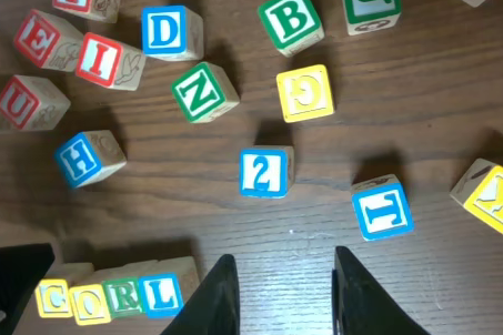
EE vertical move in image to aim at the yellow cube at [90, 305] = down
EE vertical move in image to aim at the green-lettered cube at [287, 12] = up
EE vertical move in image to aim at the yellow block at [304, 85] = up
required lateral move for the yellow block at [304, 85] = right
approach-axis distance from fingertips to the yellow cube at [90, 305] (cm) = 11.6
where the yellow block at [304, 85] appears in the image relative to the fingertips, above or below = above
